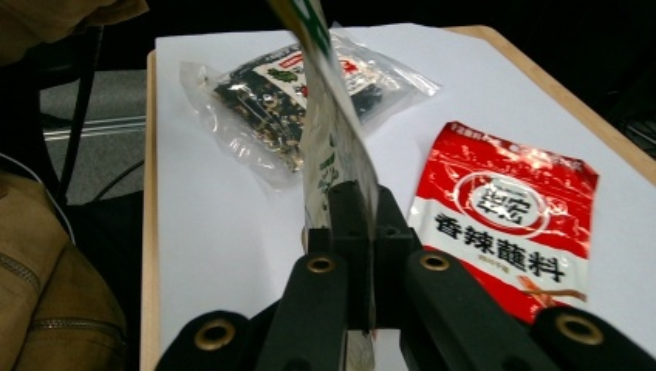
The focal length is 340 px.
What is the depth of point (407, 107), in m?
0.415
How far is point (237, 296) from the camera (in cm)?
25.1
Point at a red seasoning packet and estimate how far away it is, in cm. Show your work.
Pixel: (502, 209)
Opposite edges: (414, 198), (587, 251)
Apparent size = √((587 − 414)² + (251 − 198)²) = 181 px
Physical size ≈ 15.5 cm
Depth = focal length × physical size / apparent size = 340 × 15.5 / 181 = 29.1 cm
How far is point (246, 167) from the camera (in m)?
0.329
